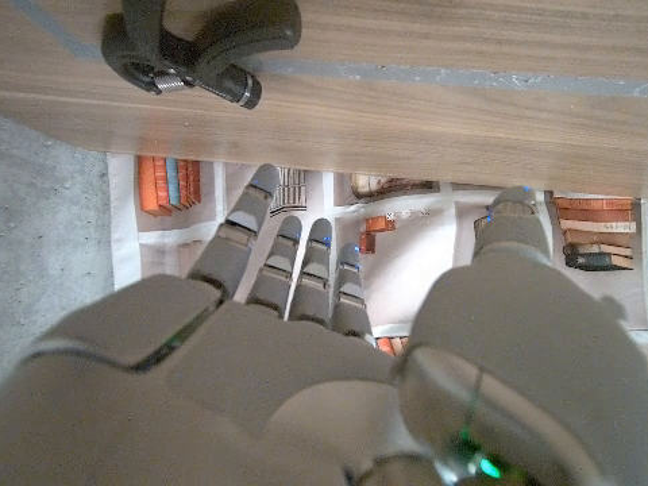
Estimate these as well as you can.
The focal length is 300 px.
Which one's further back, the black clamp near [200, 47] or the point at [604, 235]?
I think the point at [604, 235].
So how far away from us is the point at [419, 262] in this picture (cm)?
About 46.8 centimeters.
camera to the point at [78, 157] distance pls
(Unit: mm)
Roughly 500 millimeters.
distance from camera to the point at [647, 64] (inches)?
Depth: 7.3 inches.
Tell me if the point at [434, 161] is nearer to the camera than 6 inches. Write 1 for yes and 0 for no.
0
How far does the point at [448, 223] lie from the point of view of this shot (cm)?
Somewhere near 46.0 centimeters.
